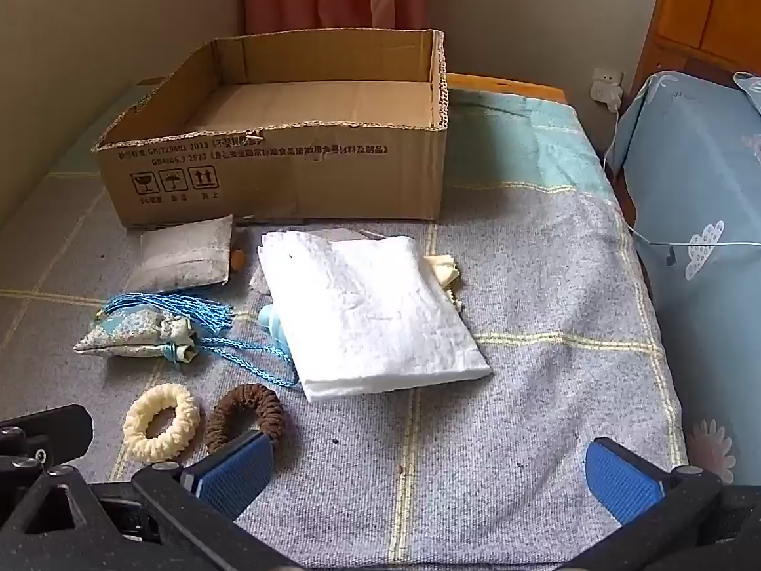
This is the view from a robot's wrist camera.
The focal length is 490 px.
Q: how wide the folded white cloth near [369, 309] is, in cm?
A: approx. 11.0 centimeters
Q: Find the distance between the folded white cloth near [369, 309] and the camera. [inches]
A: approx. 9.8 inches
